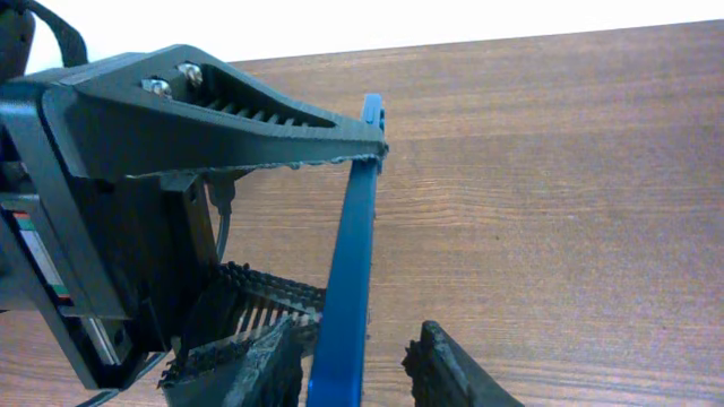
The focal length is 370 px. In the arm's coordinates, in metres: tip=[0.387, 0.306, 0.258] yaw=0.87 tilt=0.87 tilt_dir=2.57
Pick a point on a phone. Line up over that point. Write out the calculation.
Phone: pixel (351, 260)
Where the gripper would land: (357, 336)
Gap right in the image ≈ 0.000 m
Gap up in the image ≈ 0.017 m
Image right, in the arm's axes = (cos(yaw), sin(yaw)) = (cos(0.87), sin(0.87)) = (0.645, 0.764)
Image up, in the arm's axes = (-sin(yaw), cos(yaw)) = (-0.764, 0.645)
Move = gap right × image right + gap up × image up = 0.000 × (0.645, 0.764) + 0.017 × (-0.764, 0.645) = (-0.013, 0.011) m
New position = tip + move = (0.387, 0.306) + (-0.013, 0.011) = (0.374, 0.317) m
Distance to move = √((-0.013)² + 0.011²) = 0.017 m
Lined up before moving (within 0.02 m)? 0.017 < 0.02, so yes
